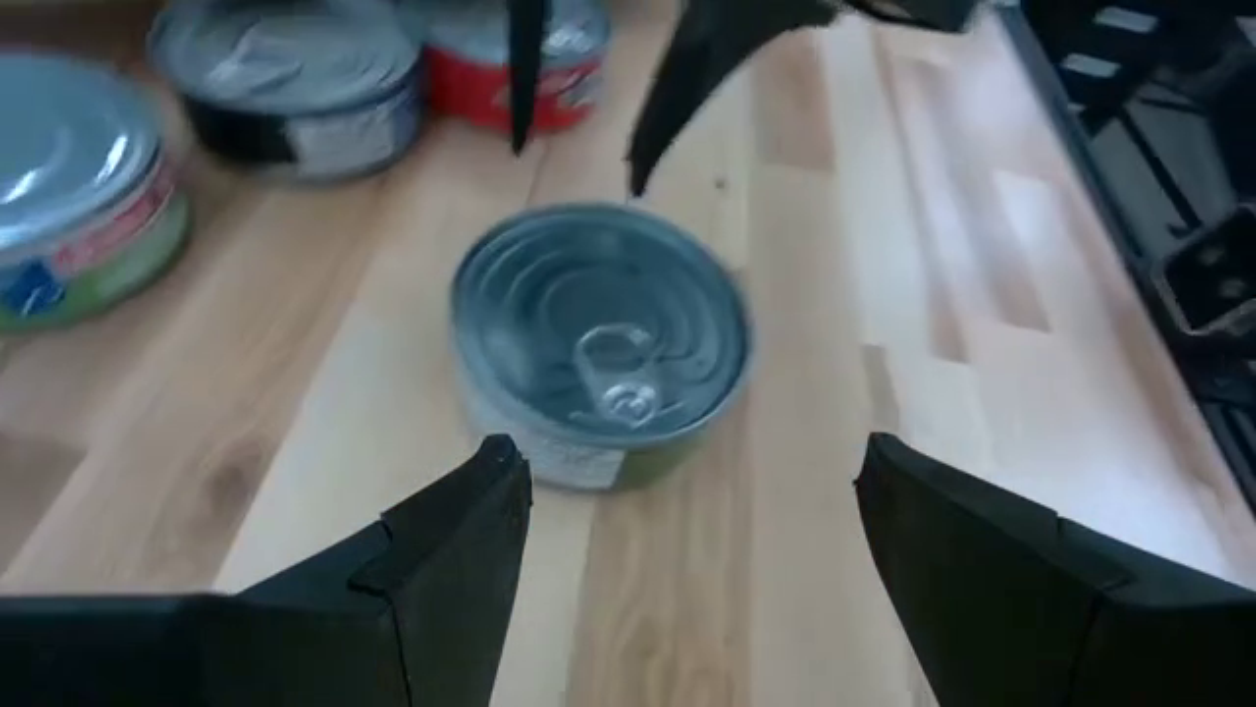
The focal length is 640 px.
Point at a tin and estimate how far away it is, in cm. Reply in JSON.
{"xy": [93, 205], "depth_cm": 17.0}
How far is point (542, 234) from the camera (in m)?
0.19
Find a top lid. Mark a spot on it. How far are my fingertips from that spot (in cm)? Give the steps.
Where the fingertips would meet: at (692, 470), depth: about 11.0 cm
Top lid: at (599, 313), depth: about 18.1 cm
Ahead = object depth - fingertip depth = 18.1 - 11.0 = 7.1 cm
Right of the fingertips: about -2.0 cm
Down from the fingertips: about -3.2 cm
Total distance = sqrt(ahead^2 + right^2 + down^2) = sqrt(7.1^2 + (-2.0)^2 + (-3.2)^2) = 8.0 cm
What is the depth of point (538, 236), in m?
0.19
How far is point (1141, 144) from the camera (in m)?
2.22
